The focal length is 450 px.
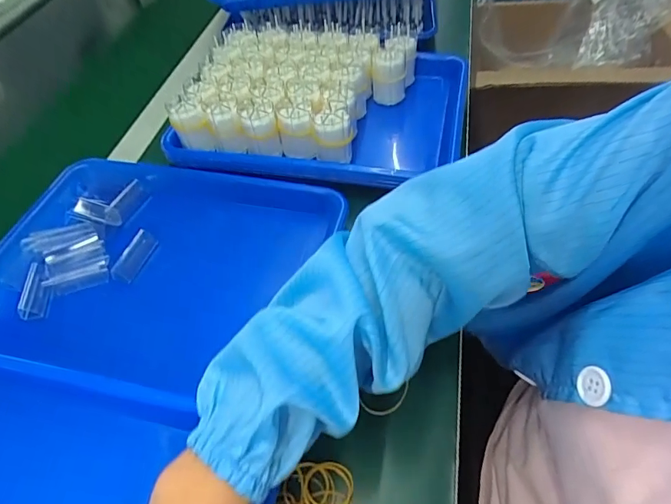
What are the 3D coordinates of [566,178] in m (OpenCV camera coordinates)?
(0.119, -0.038, 0.235)

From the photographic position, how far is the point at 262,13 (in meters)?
0.653

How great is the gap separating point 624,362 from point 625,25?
1.121m

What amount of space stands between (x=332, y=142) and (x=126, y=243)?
0.770ft

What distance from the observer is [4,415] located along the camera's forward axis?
359 millimetres

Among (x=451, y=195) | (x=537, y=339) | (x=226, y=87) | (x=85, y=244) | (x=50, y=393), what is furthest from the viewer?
(x=226, y=87)

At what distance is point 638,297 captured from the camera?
21.9 cm

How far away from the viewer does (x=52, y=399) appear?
0.360 metres

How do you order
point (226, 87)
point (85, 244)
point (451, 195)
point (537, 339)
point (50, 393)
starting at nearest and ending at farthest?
point (451, 195), point (537, 339), point (50, 393), point (85, 244), point (226, 87)

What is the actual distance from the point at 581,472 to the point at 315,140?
0.369 m

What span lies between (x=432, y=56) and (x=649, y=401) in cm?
50.6

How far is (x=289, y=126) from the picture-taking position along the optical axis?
0.475 metres

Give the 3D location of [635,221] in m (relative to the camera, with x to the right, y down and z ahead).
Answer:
(0.144, -0.015, 0.218)

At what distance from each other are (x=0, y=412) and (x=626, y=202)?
454 millimetres

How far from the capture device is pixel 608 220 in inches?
8.80

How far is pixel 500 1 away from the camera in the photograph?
4.026 ft

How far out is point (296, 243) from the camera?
0.477 m

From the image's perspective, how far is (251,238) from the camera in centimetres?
47.6

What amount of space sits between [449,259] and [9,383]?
0.360 meters

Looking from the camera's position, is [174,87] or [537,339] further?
[174,87]

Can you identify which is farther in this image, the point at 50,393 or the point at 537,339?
the point at 50,393

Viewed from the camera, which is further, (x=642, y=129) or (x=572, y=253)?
(x=572, y=253)

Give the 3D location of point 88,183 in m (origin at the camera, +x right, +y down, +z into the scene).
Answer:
(-0.282, -0.078, 0.518)
